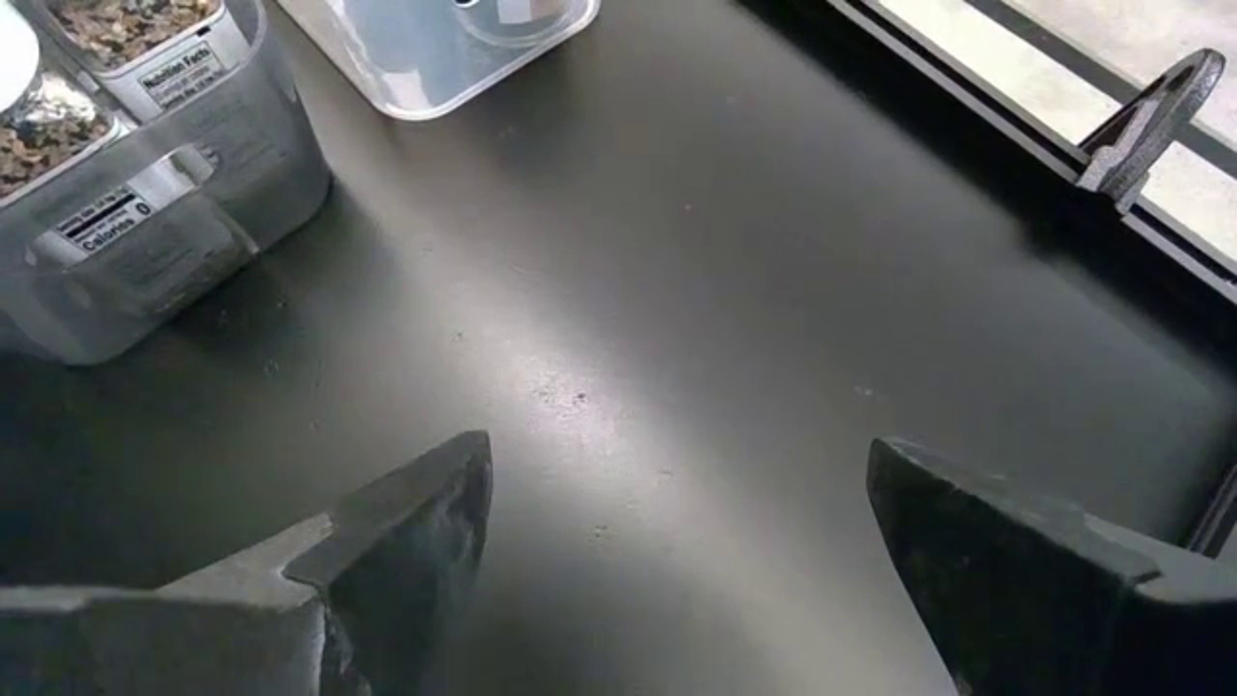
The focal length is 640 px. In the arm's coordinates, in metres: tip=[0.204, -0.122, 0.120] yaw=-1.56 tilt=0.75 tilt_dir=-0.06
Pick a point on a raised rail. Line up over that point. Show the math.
Raised rail: at (1150, 116)
Going straight down, the gripper lands at: (630, 543)
Gap right in the image ≈ 0.223 m
Gap up in the image ≈ 0.174 m
Image right, in the arm's axes = (cos(yaw), sin(yaw)) = (cos(-1.56), sin(-1.56)) = (0.011, -1.000)
Image up, in the arm's axes = (-sin(yaw), cos(yaw)) = (1.000, 0.011)
Move = gap right * image right + gap up * image up = 0.223 * (0.011, -1.000) + 0.174 * (1.000, 0.011) = (0.176, -0.221) m
Target = tip + move = (0.204, -0.122) + (0.176, -0.221) = (0.380, -0.343) m
Distance to move = sqrt(0.176^2 + (-0.221)^2) = 0.283 m
Lined up before moving (within 0.02 m)? 0.283 >= 0.02, so no
